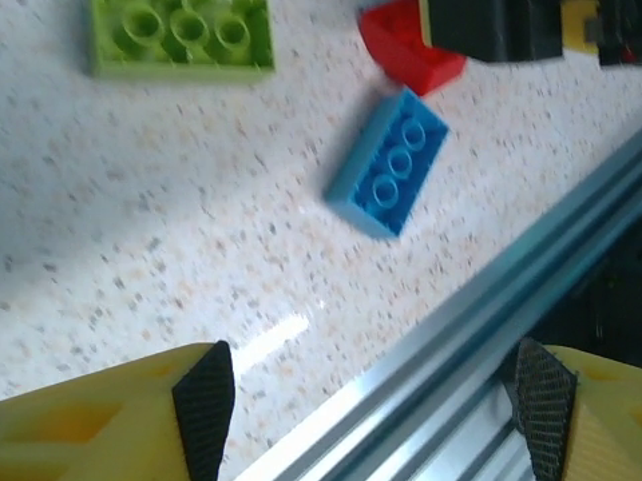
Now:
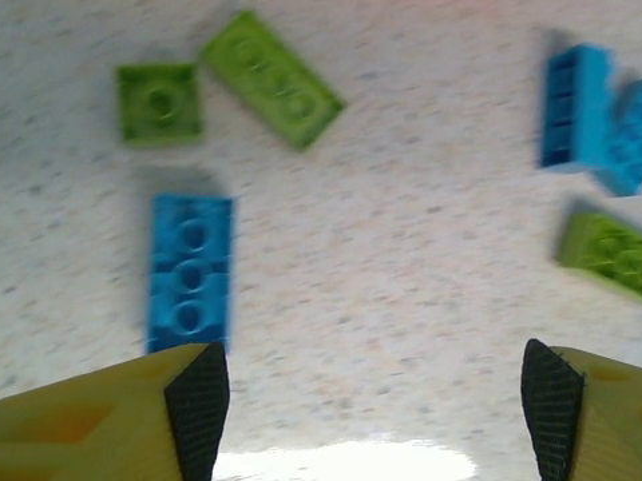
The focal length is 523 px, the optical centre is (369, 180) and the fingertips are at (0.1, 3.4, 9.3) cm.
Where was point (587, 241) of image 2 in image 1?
[121, 23]
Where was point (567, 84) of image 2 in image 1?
out of view
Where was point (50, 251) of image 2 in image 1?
out of view
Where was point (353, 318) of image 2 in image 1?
out of view
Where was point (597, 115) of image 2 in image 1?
out of view
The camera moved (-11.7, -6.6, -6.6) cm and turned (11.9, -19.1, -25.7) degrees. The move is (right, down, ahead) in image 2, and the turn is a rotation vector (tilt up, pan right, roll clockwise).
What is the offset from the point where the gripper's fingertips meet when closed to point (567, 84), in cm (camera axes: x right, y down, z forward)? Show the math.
Match in image 1: out of view, so can't triangulate
Depth by eye ≈ 27.4 cm
Right of the camera = (x - centre x) × depth / focal length = (567 - 369) × 27.4 / 523 = 10.4 cm
Down from the camera = (y - centre y) × depth / focal length = (84 - 180) × 27.4 / 523 = -5.0 cm
Offset = (right, down, depth) - fingertips = (10.4, -5.0, 27.4) - (0.1, 3.4, 9.3) = (10.3, -8.4, 18.1) cm
Between the fingers? no
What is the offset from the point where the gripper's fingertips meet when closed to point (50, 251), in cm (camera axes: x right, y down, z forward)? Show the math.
Match in image 1: out of view, so can't triangulate
Depth by eye ≈ 20.9 cm
Right of the camera ≈ -12.9 cm
Down from the camera ≈ 2.9 cm
Offset = (right, down, depth) - fingertips = (-12.9, 2.9, 20.9) - (0.1, 3.4, 9.3) = (-13.0, -0.5, 11.6) cm
Between the fingers? no
